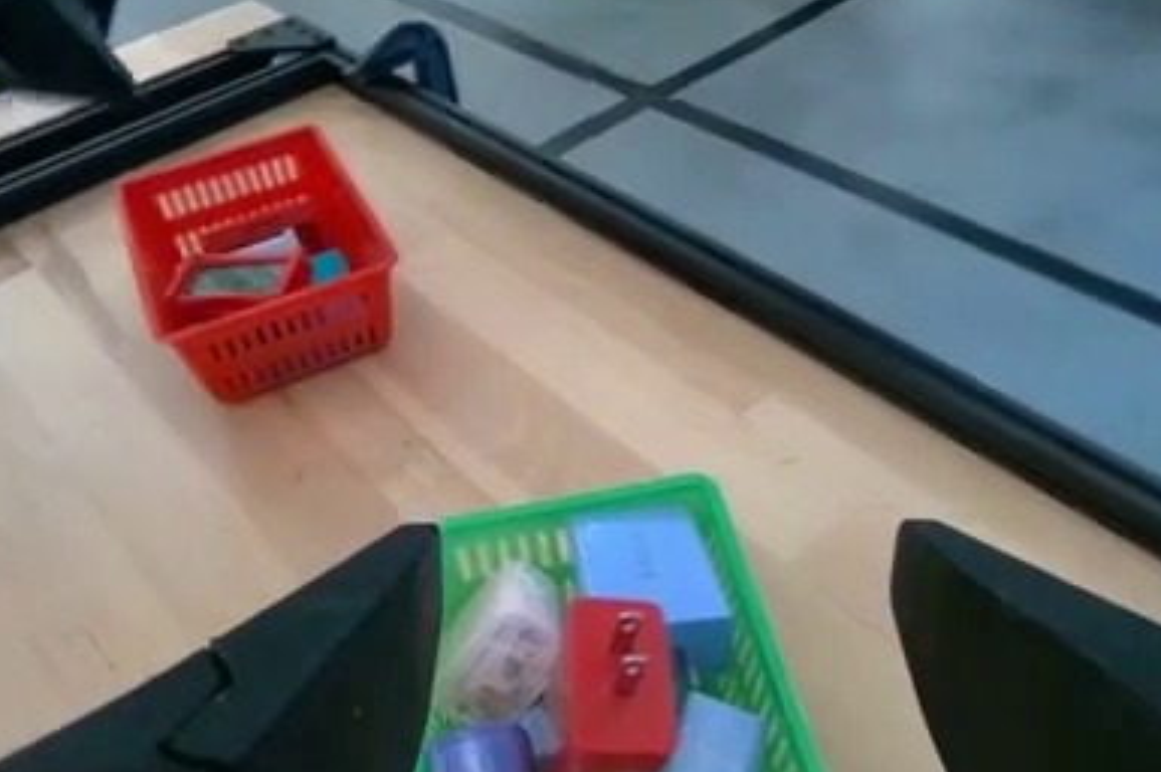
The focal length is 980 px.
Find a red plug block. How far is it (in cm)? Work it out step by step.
Position in the image: (613, 701)
Edge pixels: (560, 717), (678, 724)
Size in the image = sqrt((678 - 560)^2 + (724 - 717)^2) = 118 px
Physical size ≈ 3.0 cm
Distance from the camera = focal length * physical size / size in the image = 980 * 3.0 / 118 = 24.9 cm
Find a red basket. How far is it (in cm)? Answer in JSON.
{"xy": [272, 179], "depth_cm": 55.1}
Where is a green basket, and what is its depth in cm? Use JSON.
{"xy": [526, 529], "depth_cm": 34.0}
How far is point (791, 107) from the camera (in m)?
2.356
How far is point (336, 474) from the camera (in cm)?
43.6
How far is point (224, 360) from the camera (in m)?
0.449
